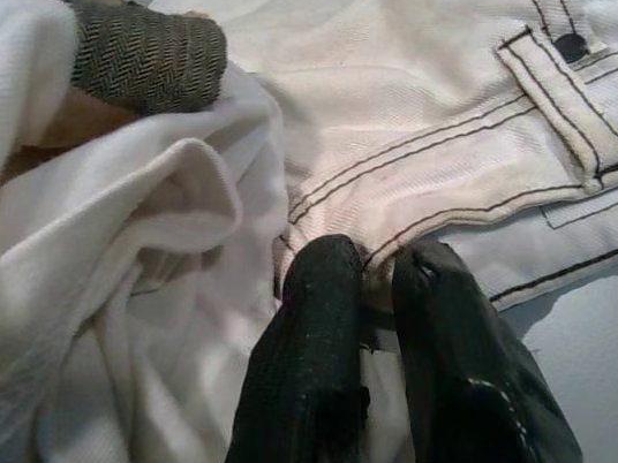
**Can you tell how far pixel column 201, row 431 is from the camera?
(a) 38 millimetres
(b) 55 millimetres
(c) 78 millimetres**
(c) 78 millimetres

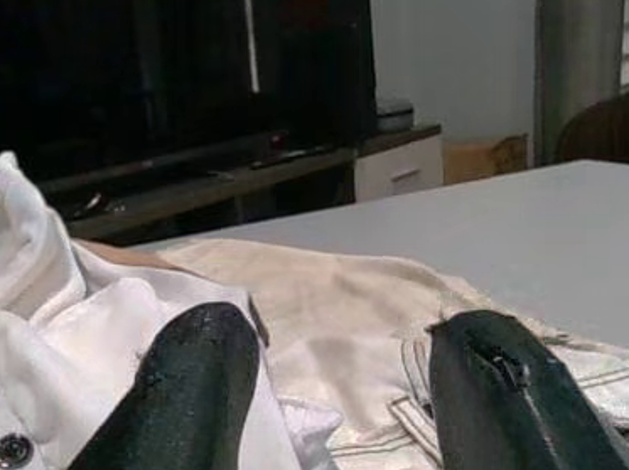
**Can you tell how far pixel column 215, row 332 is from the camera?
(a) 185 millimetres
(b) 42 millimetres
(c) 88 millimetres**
(c) 88 millimetres

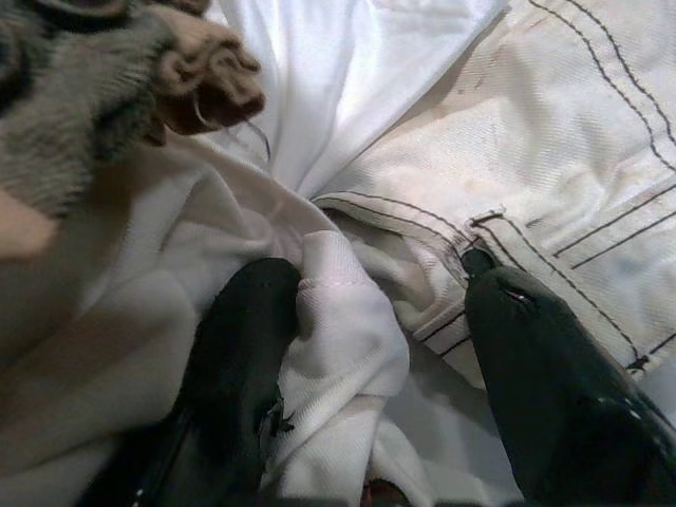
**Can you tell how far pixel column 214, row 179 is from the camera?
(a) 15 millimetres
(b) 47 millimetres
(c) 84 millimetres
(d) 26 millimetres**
(c) 84 millimetres

